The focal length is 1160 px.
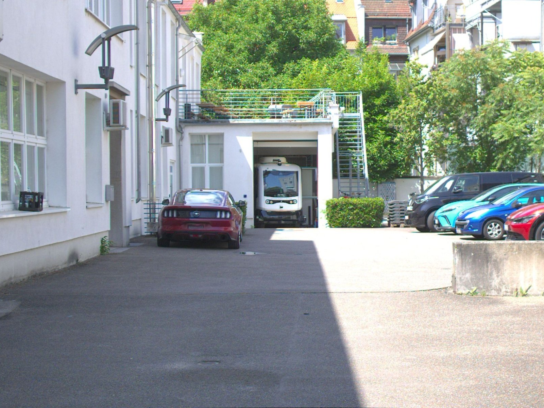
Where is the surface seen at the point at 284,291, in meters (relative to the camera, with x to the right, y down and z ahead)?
(0.16, 1.13, 15.04)

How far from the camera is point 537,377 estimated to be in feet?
28.5

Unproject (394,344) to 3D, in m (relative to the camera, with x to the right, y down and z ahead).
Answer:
(1.12, 1.28, 10.68)

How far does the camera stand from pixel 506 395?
7.91 meters

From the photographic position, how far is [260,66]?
70.8 m

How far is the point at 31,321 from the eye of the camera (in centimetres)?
1280

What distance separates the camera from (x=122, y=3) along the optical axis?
2623 cm

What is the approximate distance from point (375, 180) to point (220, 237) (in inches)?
1132

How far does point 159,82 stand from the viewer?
34713 mm

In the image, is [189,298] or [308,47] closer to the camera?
[189,298]

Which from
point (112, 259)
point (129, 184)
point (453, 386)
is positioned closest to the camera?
point (453, 386)

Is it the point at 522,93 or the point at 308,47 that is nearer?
the point at 522,93

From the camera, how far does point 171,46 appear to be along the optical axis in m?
40.1

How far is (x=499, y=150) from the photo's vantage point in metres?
50.2

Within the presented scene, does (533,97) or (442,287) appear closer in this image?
(442,287)

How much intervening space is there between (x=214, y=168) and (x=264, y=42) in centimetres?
2971

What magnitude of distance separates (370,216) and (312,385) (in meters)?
32.8

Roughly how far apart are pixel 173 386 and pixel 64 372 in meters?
1.16

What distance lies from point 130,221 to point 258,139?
17224 millimetres

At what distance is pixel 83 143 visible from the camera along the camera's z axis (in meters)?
20.6

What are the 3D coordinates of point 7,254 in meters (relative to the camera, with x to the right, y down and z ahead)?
(-3.48, 0.66, 15.42)

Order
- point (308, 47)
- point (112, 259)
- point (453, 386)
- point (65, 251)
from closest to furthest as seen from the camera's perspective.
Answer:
point (453, 386), point (65, 251), point (112, 259), point (308, 47)

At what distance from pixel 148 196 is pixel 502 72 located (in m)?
21.9
